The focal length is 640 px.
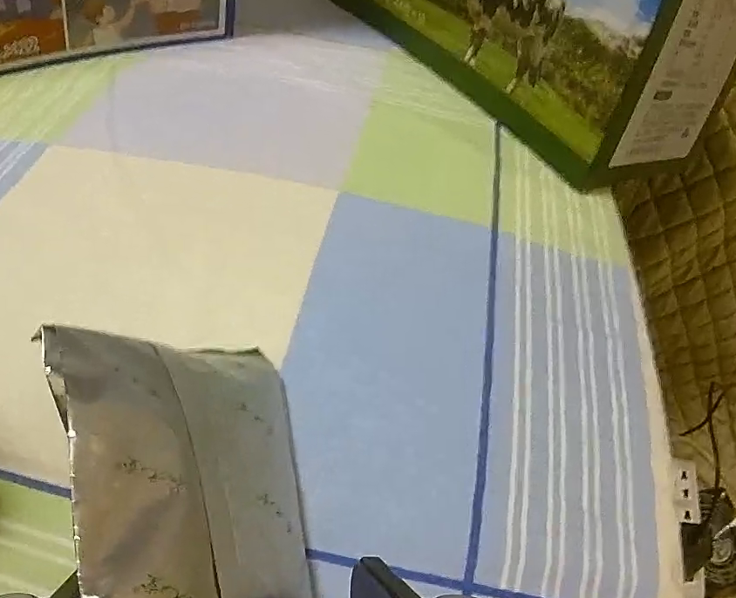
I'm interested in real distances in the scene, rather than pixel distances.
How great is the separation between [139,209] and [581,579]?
0.753 feet

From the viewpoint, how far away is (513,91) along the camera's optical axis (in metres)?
0.363

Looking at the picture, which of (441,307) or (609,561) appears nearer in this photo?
(609,561)

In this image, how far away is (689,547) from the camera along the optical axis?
18.47 inches

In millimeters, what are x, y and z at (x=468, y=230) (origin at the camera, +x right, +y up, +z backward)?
(48, 33, -304)

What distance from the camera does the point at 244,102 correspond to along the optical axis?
0.346m

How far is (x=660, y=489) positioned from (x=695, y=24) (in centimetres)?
22.8

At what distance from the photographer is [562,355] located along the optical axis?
263mm

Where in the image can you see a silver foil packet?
(186, 473)

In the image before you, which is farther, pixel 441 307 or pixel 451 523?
pixel 441 307

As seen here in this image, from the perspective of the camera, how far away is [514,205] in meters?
0.328

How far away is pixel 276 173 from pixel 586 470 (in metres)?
0.189

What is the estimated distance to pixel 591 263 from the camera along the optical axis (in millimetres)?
310

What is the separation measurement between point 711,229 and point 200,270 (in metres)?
0.452

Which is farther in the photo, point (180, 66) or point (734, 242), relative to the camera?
point (734, 242)

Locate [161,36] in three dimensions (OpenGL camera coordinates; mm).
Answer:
(-120, 171, -375)

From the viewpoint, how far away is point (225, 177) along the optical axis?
0.297 metres

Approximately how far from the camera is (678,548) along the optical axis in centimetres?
21.3
